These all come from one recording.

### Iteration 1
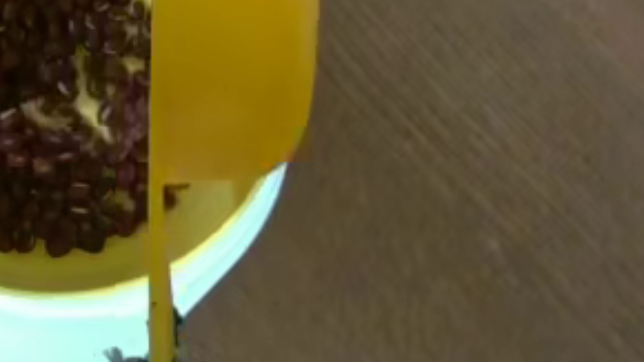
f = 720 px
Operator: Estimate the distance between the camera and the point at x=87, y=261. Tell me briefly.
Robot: About 19.7 cm from the camera.
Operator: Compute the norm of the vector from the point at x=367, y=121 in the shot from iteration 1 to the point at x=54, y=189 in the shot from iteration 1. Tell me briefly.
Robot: It comes to 13.6 cm.
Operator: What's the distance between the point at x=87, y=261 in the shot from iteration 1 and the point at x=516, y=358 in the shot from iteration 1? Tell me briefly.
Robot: Somewhere around 17.4 cm.

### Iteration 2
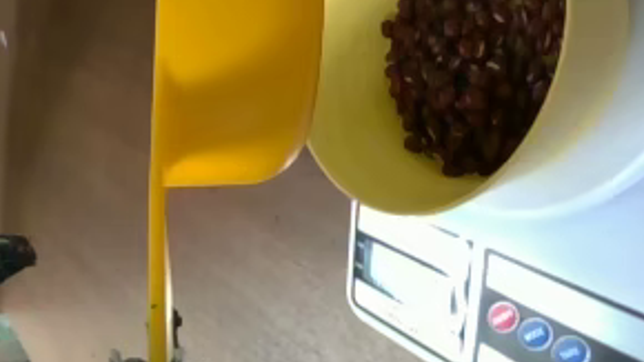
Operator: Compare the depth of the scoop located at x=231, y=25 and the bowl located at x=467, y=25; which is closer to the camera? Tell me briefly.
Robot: The nearer one is the scoop.
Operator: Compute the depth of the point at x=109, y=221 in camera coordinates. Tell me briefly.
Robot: Close to 64.6 cm.
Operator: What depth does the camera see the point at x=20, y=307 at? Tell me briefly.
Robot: Depth: 87.8 cm.

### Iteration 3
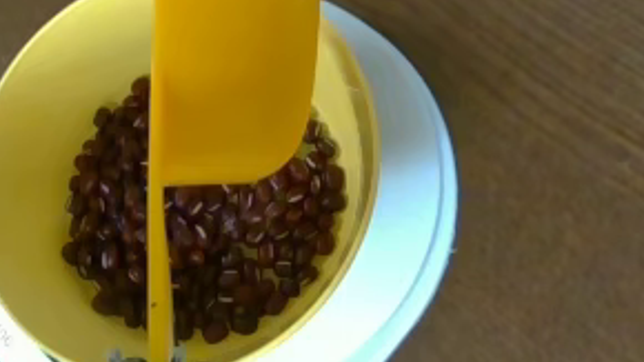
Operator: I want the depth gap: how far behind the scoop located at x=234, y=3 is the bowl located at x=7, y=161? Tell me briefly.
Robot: I'd say 10.5 cm.
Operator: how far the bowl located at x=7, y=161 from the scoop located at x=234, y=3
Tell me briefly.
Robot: It comes to 13.7 cm.
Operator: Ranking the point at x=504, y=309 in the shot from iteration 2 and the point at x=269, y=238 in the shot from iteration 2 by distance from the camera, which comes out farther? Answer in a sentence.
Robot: The point at x=269, y=238 in the shot from iteration 2 sits farther back.
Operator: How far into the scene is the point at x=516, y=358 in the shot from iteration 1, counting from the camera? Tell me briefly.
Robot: That's 29.6 cm.
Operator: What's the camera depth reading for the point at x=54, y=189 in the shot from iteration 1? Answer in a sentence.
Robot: The camera is 19.9 cm from the point at x=54, y=189 in the shot from iteration 1.
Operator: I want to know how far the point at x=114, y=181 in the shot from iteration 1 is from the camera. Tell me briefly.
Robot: Looks like 20.9 cm.
